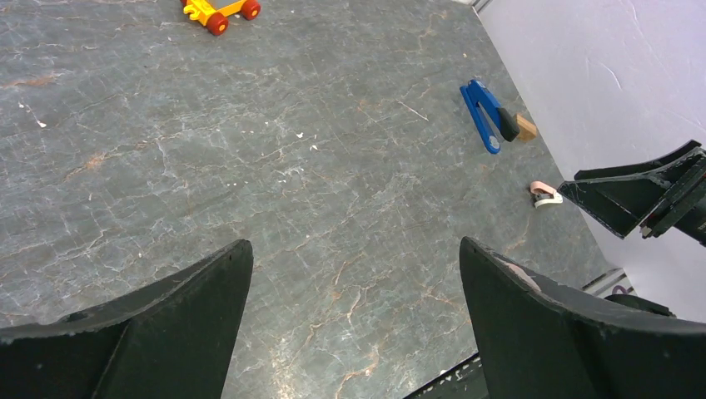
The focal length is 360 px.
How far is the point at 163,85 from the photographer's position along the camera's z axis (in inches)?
16.42

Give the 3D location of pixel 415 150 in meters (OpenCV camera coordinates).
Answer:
(0.091, -0.081, 0.585)

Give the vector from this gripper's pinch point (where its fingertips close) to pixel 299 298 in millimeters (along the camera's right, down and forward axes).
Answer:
(-64, 90, 249)

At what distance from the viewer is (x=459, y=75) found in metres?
0.744

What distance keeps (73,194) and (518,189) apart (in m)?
0.672

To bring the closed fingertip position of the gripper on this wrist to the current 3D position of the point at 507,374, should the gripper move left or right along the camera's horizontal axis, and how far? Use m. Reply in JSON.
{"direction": "right", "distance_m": 0.044}

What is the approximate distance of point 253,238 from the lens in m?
0.400

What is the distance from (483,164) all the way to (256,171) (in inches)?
16.66

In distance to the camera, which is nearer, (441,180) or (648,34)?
(441,180)

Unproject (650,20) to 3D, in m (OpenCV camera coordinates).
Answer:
(0.541, -0.335, 0.661)

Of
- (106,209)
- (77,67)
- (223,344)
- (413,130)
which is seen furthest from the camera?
(413,130)

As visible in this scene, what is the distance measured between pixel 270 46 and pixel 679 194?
51.1 cm

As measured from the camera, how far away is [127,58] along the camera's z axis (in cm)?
40.8

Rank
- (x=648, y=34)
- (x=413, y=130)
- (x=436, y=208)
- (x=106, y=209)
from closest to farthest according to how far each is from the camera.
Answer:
(x=106, y=209), (x=436, y=208), (x=413, y=130), (x=648, y=34)

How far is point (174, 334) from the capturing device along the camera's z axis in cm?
8.6

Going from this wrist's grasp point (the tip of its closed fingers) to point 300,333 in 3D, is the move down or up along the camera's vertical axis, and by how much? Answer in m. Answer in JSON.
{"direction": "down", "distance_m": 0.124}

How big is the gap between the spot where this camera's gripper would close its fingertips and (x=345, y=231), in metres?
0.314

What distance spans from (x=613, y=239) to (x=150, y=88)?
34.41 inches

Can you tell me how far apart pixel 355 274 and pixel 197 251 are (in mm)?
183

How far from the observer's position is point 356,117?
550 mm

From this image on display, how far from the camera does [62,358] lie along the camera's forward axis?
54mm

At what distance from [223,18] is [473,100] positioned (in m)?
0.471

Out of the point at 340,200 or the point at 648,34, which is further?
the point at 648,34

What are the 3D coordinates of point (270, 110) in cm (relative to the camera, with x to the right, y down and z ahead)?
(-11.8, -11.9, 47.7)

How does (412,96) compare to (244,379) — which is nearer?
(244,379)

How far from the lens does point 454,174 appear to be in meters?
0.611

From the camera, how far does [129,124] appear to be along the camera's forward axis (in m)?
0.381
